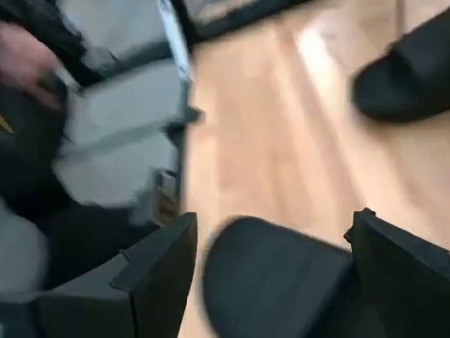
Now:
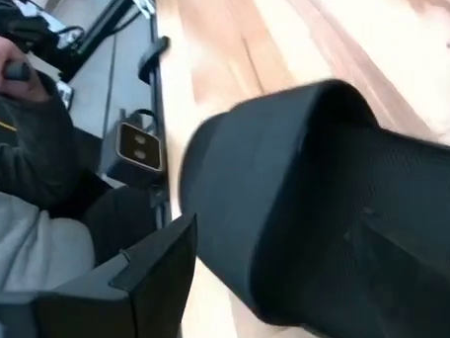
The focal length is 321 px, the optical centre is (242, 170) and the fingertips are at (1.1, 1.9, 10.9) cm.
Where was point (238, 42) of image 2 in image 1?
[267, 151]
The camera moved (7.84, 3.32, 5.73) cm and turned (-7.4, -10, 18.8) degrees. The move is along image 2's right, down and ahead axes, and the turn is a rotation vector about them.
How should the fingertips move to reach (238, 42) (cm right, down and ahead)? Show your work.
In image 1: (267, 151)
Lens distortion: small
Without the rotation = (267, 151) rotated by (7.4, 10, -18.8) degrees = (310, 92)
Parallax in x = 310 - 238 = 72 px
Pixels from centre = 310 - 242 = 68 px
Depth = (focal length · move right - pixels from centre · move ahead) / parallax = (321 · 7.84 - 68 · 5.73) / 72 = (2516.64 - 389.64) / 72 = 2127 / 72 = 29.5 cm
Right of the camera = (x - centre x) · depth / focal length = (238 - 242) · 29.5 / 321 = -0.4 cm
Down from the camera = (y - centre y) · depth / focal length = (42 - 170) · 29.5 / 321 = -11.8 cm
From the fingertips = (right, down, depth) - fingertips = (-0.4, -11.8, 29.5) - (1.1, 1.9, 10.9) = (-1.5, -13.7, 18.6) cm
Is that point where the fingertips would close? no
